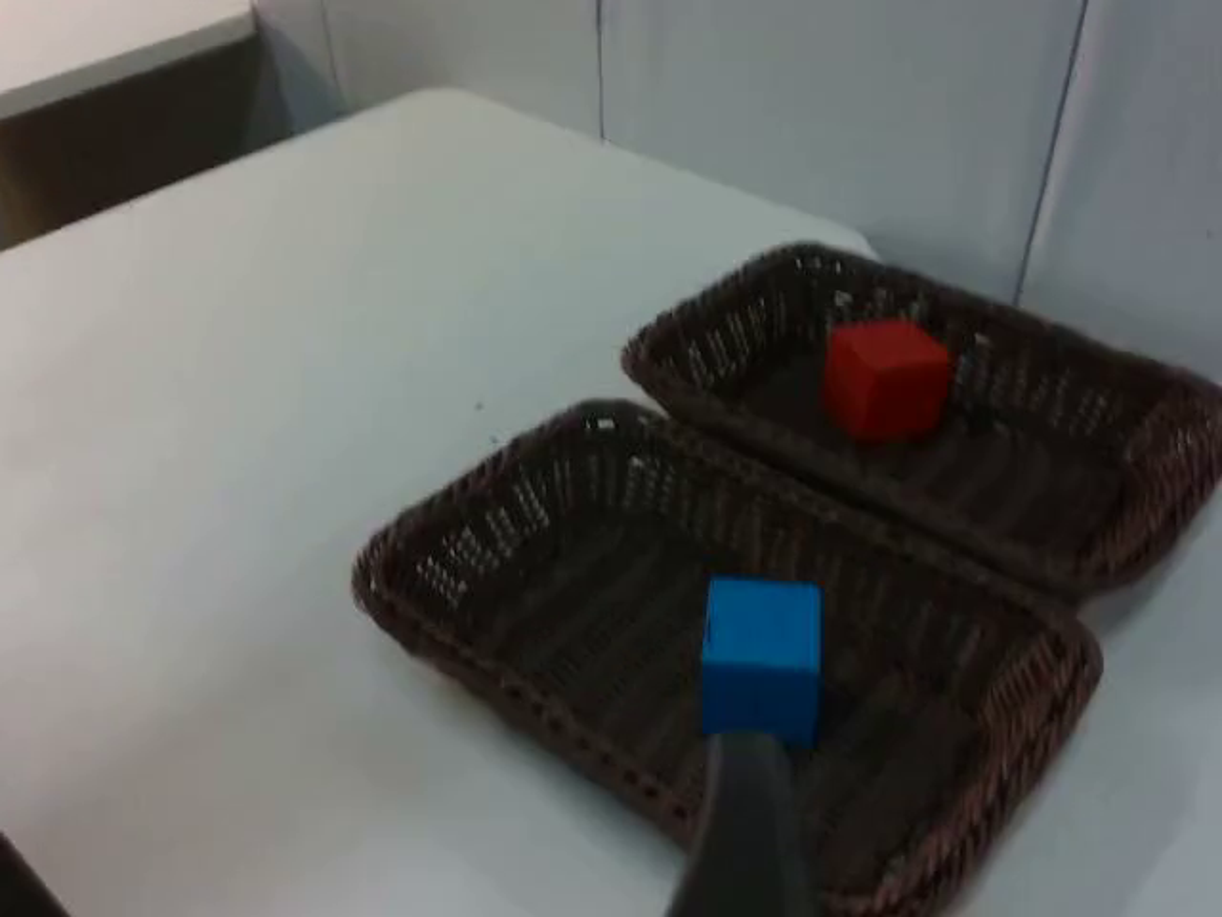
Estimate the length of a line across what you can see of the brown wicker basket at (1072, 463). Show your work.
Real size: about 29.1 cm
Edges: (664, 315), (1195, 509)
Size in pixels = sqrt((1195 - 664)^2 + (509 - 315)^2) = 565 px
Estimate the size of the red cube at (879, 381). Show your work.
Real size: about 6.9 cm
Edges: (823, 381), (949, 381)
Size in pixels = 949 - 823 = 126 px
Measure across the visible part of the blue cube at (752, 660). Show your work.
Real size: about 4.8 cm
Edges: (701, 657), (819, 665)
Size in pixels = sqrt((819 - 701)^2 + (665 - 657)^2) = 118 px
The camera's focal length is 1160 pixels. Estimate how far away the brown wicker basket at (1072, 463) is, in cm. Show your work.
Depth = focal length * real size / size in pixels = 1160 * 29.1 / 565 = 59.7 cm
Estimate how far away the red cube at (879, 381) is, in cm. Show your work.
Depth = focal length * real size / size in pixels = 1160 * 6.9 / 126 = 63.5 cm
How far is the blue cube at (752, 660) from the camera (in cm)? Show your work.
Depth = focal length * real size / size in pixels = 1160 * 4.8 / 118 = 47.2 cm
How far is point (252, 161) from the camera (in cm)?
101.3
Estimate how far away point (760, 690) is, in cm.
48.5
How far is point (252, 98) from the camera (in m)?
1.400
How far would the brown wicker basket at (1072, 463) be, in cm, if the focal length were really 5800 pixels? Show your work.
Depth = focal length * real size / size in pixels = 5800 * 29.1 / 565 = 298.7 cm
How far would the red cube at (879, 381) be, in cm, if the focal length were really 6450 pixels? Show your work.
Depth = focal length * real size / size in pixels = 6450 * 6.9 / 126 = 353.2 cm
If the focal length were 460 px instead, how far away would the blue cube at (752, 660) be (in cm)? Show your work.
Depth = focal length * real size / size in pixels = 460 * 4.8 / 118 = 18.7 cm
